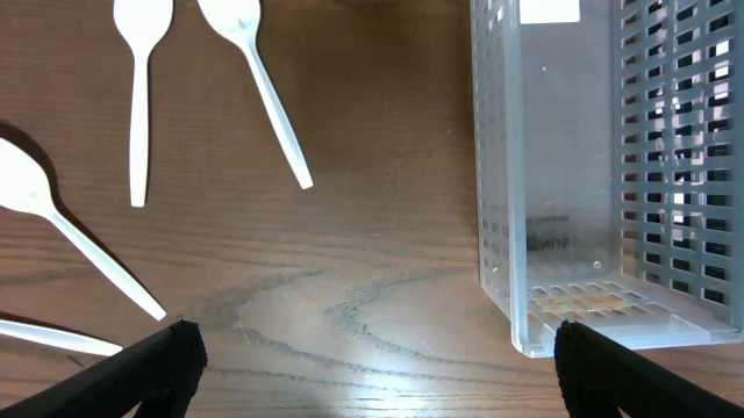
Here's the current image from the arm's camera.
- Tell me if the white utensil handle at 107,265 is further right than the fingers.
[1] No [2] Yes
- [1] No
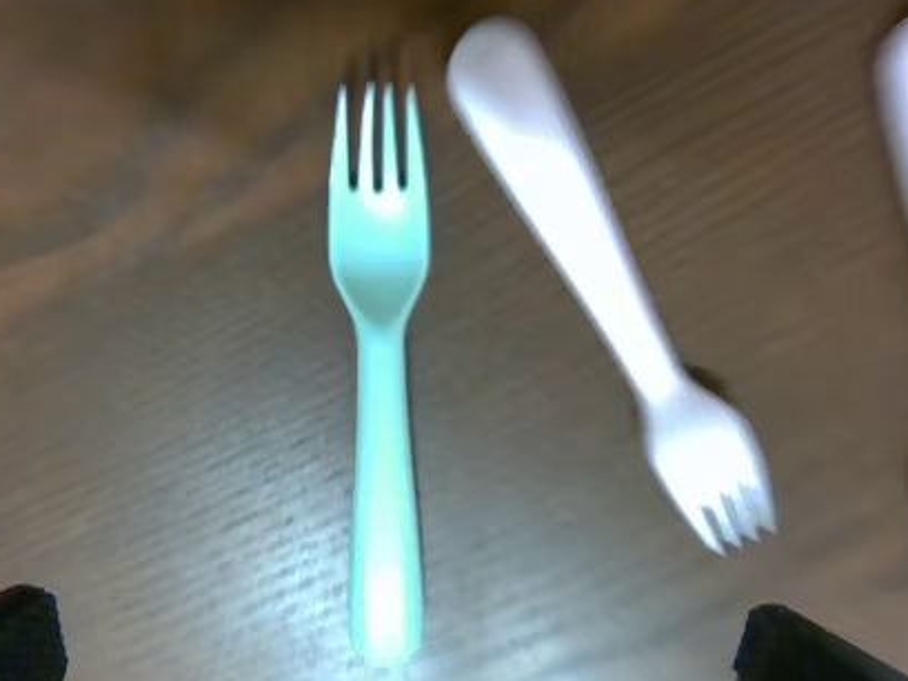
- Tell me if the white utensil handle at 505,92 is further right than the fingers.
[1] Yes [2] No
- [1] Yes
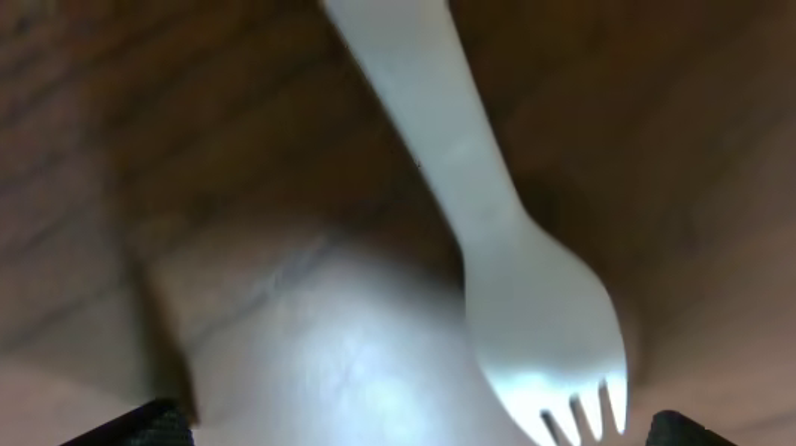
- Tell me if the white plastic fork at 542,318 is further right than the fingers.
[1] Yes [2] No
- [1] Yes
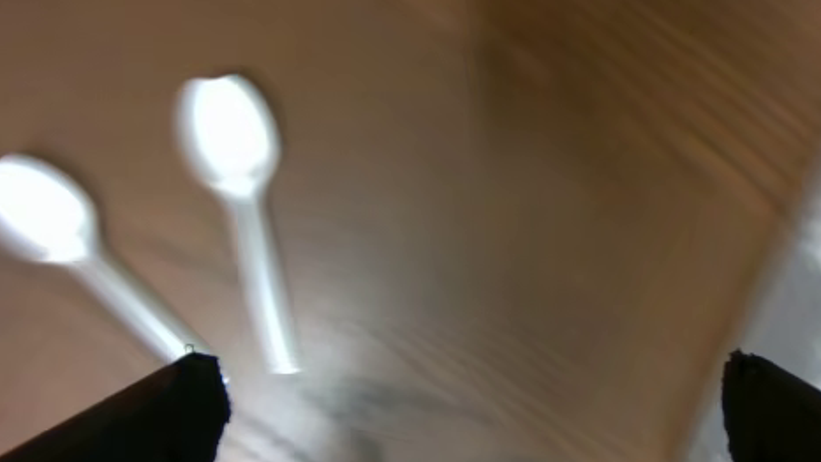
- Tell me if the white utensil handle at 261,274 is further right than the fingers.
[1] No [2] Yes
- [1] No
